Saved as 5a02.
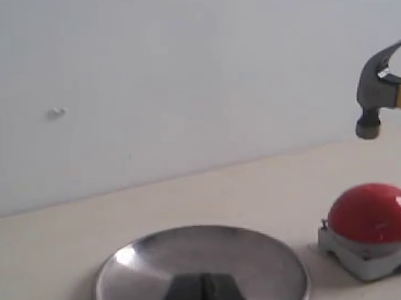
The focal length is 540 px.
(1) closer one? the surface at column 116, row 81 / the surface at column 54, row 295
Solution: the surface at column 54, row 295
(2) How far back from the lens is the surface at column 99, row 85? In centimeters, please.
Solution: 69.8 centimeters
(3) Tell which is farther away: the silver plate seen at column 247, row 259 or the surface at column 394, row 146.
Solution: the surface at column 394, row 146
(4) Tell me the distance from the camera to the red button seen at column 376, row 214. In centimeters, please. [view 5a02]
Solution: 51.8 centimeters
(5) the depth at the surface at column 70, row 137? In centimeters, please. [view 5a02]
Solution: 70.4 centimeters
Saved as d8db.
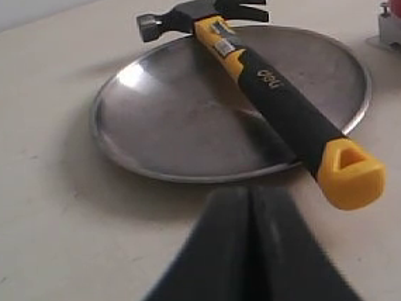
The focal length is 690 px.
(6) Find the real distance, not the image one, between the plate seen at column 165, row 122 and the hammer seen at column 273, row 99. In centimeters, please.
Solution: 10.8 centimeters
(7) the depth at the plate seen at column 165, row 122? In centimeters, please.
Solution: 51.1 centimeters
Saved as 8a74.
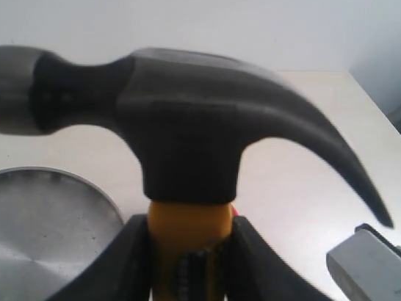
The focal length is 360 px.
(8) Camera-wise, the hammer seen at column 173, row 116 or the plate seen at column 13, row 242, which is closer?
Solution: the hammer
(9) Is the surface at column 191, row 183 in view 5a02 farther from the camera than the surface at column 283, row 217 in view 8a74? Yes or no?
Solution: yes
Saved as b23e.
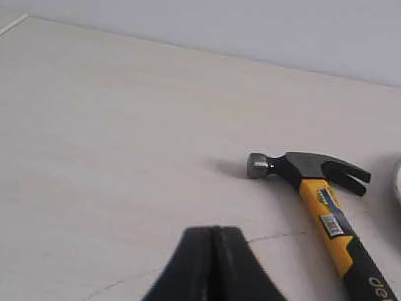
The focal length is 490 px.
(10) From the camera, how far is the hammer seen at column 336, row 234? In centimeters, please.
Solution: 38.3 centimeters
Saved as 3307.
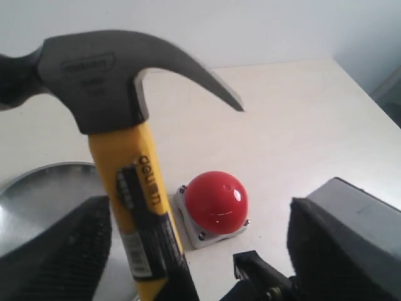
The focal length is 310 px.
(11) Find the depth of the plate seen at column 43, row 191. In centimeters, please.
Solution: 39.0 centimeters
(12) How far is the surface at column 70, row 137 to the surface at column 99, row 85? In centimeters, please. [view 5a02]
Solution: 7.9 centimeters
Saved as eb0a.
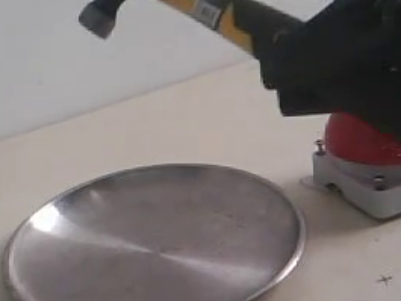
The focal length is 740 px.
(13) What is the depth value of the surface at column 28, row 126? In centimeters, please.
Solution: 73.5 centimeters
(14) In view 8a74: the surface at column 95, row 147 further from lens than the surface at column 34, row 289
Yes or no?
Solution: yes
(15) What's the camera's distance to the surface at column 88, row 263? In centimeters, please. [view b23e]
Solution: 35.8 centimeters
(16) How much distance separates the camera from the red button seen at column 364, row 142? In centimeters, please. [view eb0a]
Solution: 51.7 centimeters
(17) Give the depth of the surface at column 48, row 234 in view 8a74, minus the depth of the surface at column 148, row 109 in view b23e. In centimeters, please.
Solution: -16.0 centimeters
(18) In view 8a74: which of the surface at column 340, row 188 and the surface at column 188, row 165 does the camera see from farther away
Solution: the surface at column 340, row 188
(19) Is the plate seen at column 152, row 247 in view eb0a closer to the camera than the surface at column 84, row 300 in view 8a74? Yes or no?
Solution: no
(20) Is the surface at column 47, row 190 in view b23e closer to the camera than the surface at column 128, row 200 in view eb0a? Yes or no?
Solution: yes
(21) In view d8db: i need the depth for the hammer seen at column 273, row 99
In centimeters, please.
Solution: 43.1 centimeters
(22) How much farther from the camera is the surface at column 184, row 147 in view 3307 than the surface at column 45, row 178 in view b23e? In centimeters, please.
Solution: 10.1 centimeters
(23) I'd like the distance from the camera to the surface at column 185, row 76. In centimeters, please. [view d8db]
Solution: 55.2 centimeters
